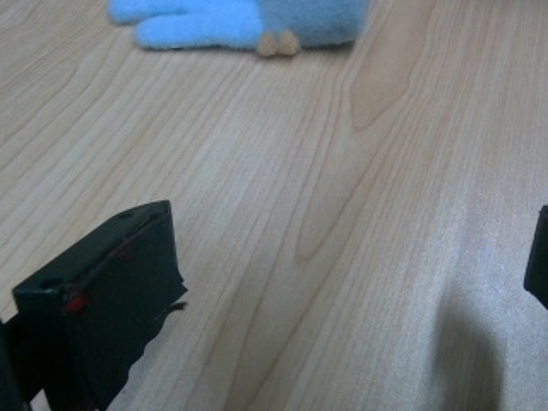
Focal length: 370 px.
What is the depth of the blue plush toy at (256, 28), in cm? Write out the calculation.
True size ~ 10.4 cm
Opposite edges: (136, 28), (362, 28)
Size in pixels = 362 - 136 = 226 px
Depth = focal length * true size / size in pixels = 370 * 10.4 / 226 = 17.0 cm
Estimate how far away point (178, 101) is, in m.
0.15
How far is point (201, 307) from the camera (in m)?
0.11
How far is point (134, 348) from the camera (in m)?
0.07
